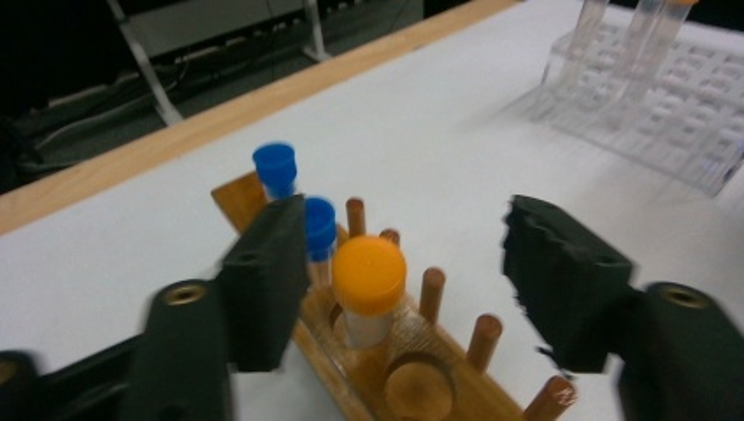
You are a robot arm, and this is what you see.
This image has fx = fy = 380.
**To get the orange-capped tube at pixel x=367, y=271 onto the blue cap at pixel x=318, y=207, is the required image direction down or up?**
Up.

**For grasp planning: is the width of the orange-capped tube at pixel x=367, y=271 less than 42 mm? Write 1 for yes and 0 for no.**
1

